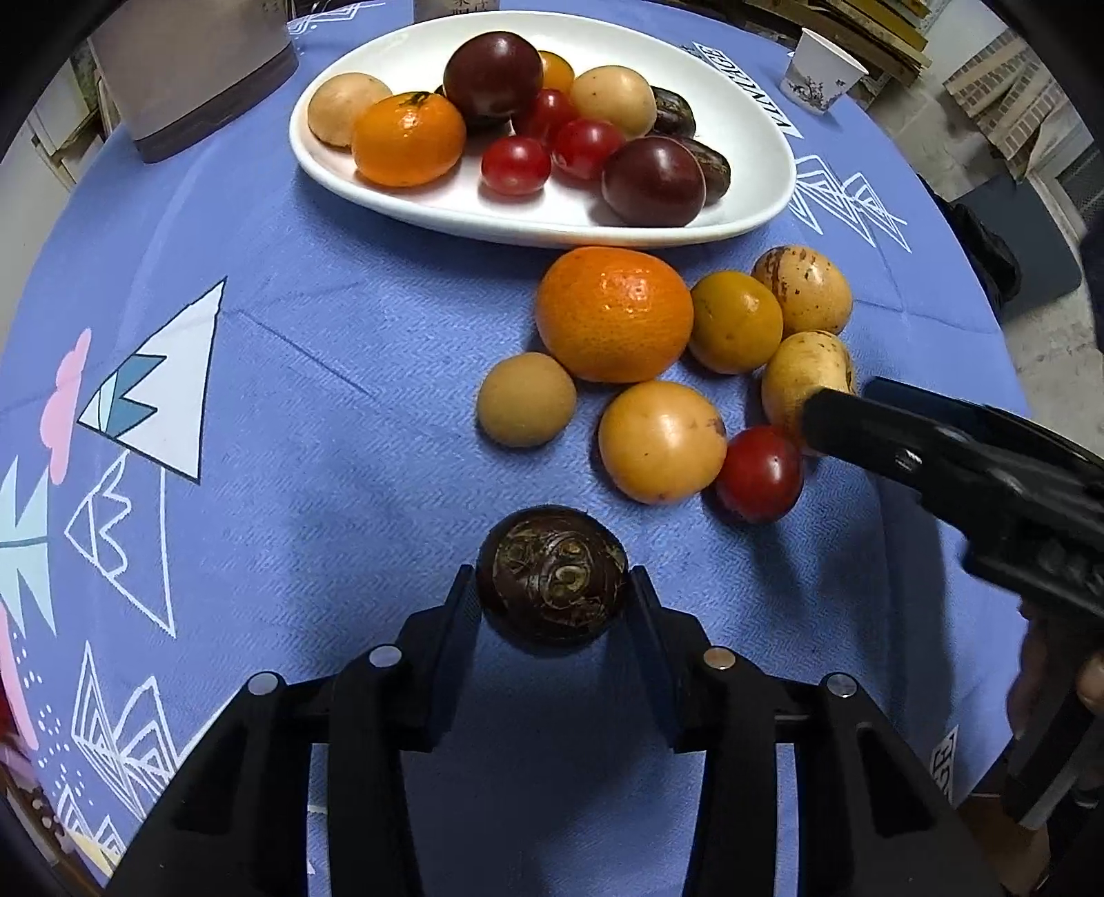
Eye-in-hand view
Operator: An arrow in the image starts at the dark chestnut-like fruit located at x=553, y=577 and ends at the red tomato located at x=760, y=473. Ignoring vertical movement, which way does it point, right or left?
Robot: Right
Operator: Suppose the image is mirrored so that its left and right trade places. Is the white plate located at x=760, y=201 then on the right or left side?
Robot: Left
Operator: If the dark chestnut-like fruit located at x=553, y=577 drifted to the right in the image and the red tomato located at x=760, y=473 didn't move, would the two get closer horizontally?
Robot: Yes
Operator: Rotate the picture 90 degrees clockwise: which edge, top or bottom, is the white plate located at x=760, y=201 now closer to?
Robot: Bottom
